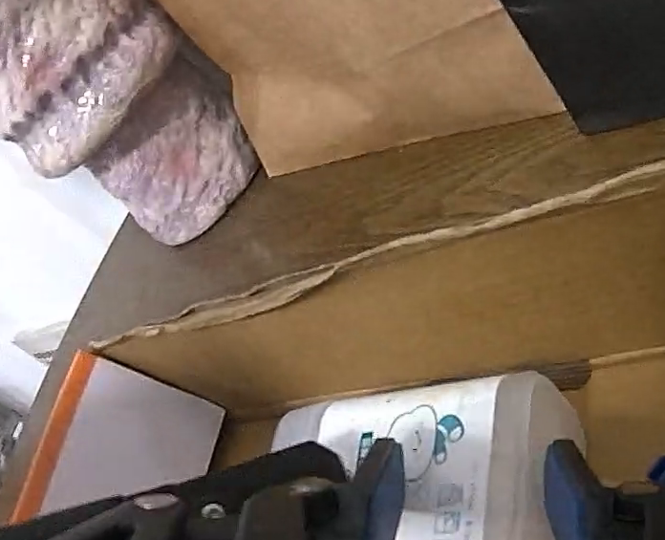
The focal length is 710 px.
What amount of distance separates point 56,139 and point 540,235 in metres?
0.324

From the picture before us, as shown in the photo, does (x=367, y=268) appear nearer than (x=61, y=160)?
Yes

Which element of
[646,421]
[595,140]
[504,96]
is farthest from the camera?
[504,96]

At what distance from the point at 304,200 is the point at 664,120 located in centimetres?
20.4

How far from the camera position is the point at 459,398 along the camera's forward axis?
0.569 feet

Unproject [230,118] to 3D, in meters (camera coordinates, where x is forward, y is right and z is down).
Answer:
(0.450, -0.068, -0.097)

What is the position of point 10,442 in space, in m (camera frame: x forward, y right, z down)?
(1.750, -0.888, 0.446)

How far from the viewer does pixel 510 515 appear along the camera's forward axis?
149mm

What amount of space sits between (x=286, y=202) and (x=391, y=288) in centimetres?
21.7

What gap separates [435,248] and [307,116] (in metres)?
0.219

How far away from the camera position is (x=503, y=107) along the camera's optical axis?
303 mm

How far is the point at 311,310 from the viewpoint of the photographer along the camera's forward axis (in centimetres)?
22.0

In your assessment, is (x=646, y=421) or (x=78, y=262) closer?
(x=646, y=421)

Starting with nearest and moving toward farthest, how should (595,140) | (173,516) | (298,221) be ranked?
(173,516), (595,140), (298,221)

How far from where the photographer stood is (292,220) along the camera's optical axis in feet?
1.278

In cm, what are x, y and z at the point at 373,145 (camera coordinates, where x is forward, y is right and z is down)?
(36.5, 2.0, -6.4)

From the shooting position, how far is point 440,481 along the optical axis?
16.2cm

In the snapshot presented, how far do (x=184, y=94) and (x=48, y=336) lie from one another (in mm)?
836

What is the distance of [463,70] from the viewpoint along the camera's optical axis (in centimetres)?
29.9

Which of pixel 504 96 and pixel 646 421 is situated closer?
pixel 646 421

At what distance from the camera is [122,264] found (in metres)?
0.540

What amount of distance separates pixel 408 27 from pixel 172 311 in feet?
0.733

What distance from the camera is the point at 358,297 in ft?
0.678
